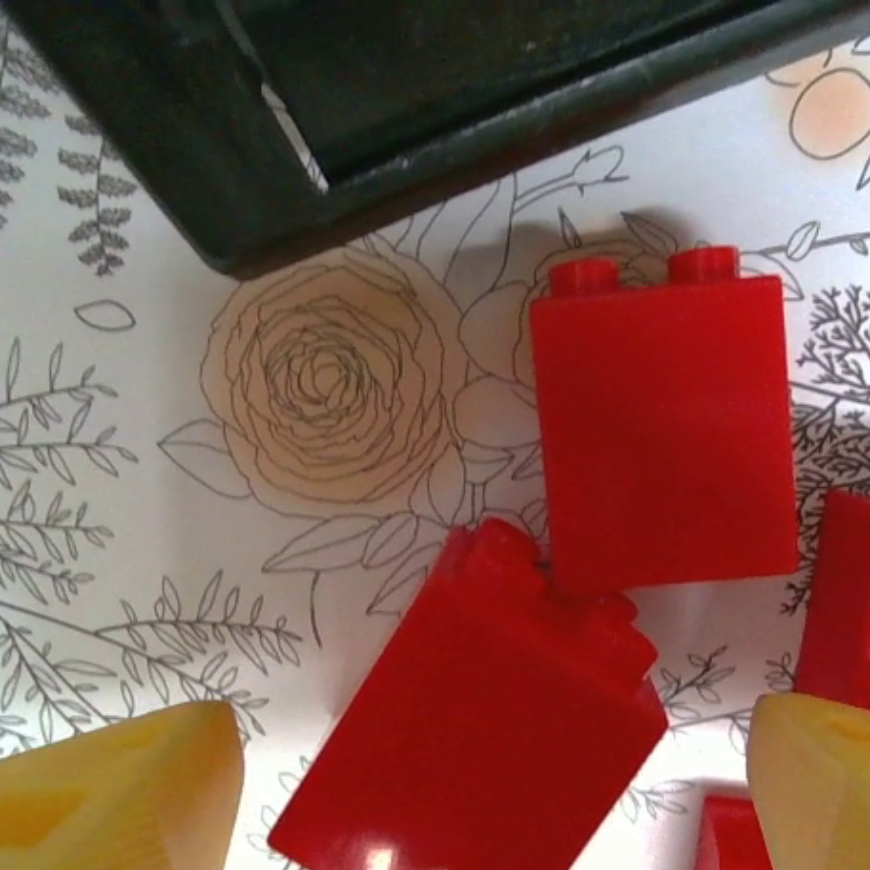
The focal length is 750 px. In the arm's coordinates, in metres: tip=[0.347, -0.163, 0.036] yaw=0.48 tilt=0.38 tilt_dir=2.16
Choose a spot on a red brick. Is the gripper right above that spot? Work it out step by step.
Red brick: pixel (466, 735)
Spot straight below the gripper: (496, 725)
Offset right in the image ~ -0.004 m
Offset up in the image ~ -0.001 m
Image right, in the arm's axes = (cos(yaw), sin(yaw)) = (cos(0.48), sin(0.48)) = (0.887, 0.462)
Image up, in the arm's axes = (-sin(yaw), cos(yaw)) = (-0.462, 0.887)
Move = offset right * image right + offset up * image up = -0.004 * (0.887, 0.462) + (-0.001) * (-0.462, 0.887) = (-0.003, -0.003) m
New position = tip + move = (0.347, -0.163) + (-0.003, -0.003) = (0.344, -0.166) m
Length of the move = sqrt((-0.003)**2 + (-0.003)**2) = 0.004 m
Lined up (within 0.02 m)? 0.004 < 0.02, so yes
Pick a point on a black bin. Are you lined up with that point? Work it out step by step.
Black bin: pixel (247, 172)
Spot straight below the gripper: (496, 725)
Offset right in the image ~ -0.023 m
Offset up in the image ~ 0.065 m
Image right, in the arm's axes = (cos(yaw), sin(yaw)) = (cos(0.48), sin(0.48)) = (0.887, 0.462)
Image up, in the arm's axes = (-sin(yaw), cos(yaw)) = (-0.462, 0.887)
Move = offset right * image right + offset up * image up = -0.023 * (0.887, 0.462) + 0.065 * (-0.462, 0.887) = (-0.050, 0.047) m
New position = tip + move = (0.347, -0.163) + (-0.050, 0.047) = (0.297, -0.116) m
Length of the move = sqrt((-0.050)**2 + 0.047**2) = 0.069 m
Lined up (within 0.02 m)? 0.069 >= 0.02, so no
